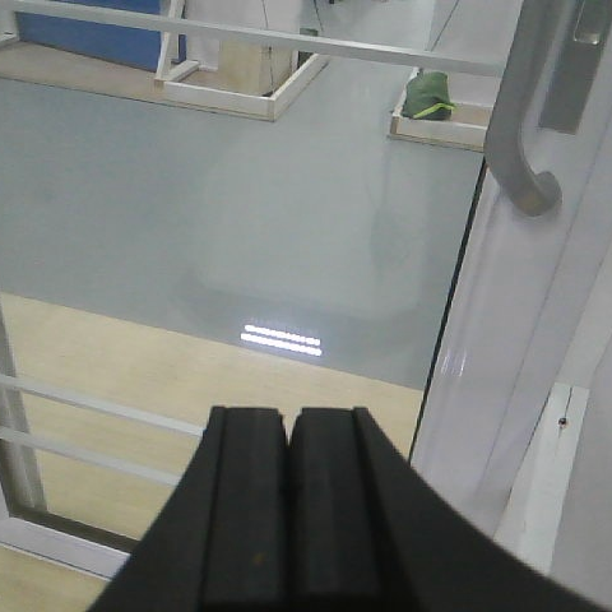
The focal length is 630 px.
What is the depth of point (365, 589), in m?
0.07
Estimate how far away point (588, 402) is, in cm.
59.5
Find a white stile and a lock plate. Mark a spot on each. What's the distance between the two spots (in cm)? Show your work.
White stile: pixel (481, 346), depth: about 58.6 cm
Lock plate: pixel (576, 65), depth: about 44.0 cm
Offset in the image plane: about 21.0 cm
Depth offset = 58.6 - 44.0 = 14.6 cm
Distance = sqrt(offset in the image plane^2 + depth offset^2) = sqrt(21.0^2 + 14.6^2) = 25.6 cm
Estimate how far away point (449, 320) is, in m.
0.59
